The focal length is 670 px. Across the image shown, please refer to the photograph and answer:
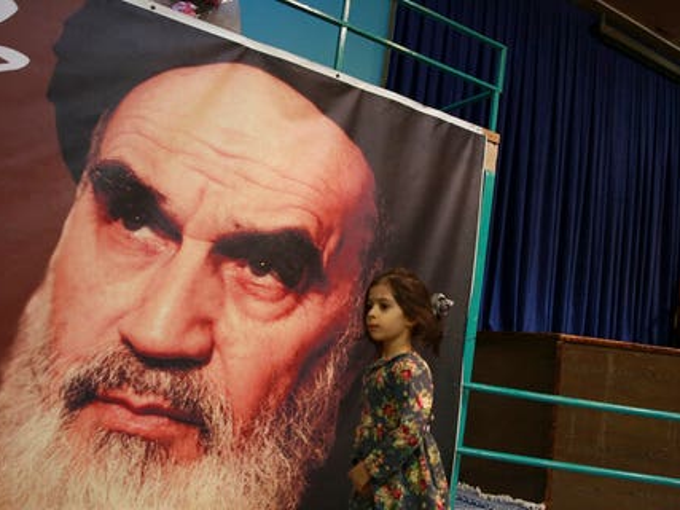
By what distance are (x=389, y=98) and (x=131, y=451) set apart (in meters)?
1.72

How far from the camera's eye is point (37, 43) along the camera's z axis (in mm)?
2175

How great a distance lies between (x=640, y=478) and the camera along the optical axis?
2.24 m

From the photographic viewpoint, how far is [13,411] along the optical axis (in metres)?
2.10

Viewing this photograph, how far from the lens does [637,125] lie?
657 centimetres

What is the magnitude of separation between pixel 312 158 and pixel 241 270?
53 cm

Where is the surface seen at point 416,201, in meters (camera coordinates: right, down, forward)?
(0.33, -0.23, 2.89)

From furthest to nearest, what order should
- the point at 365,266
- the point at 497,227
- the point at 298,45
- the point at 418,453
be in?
the point at 497,227 → the point at 298,45 → the point at 365,266 → the point at 418,453

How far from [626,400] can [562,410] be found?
317 millimetres

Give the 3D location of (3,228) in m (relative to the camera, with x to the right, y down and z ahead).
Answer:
(-1.02, -0.08, 2.11)

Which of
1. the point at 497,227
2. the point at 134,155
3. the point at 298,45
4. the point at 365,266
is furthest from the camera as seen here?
the point at 497,227

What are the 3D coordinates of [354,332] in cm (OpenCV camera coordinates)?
(6, 31, 271)

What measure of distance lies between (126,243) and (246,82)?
0.74 metres

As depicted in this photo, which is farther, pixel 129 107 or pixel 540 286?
pixel 540 286

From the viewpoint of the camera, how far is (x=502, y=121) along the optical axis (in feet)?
18.2

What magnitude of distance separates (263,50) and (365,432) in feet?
4.85

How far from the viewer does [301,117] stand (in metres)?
2.64

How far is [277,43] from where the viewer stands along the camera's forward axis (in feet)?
14.2

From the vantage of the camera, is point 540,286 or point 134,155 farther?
point 540,286

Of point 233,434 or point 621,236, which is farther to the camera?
point 621,236

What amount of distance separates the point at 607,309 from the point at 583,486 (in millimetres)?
3201

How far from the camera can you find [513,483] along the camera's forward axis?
358 centimetres

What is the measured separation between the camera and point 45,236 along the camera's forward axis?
7.12ft
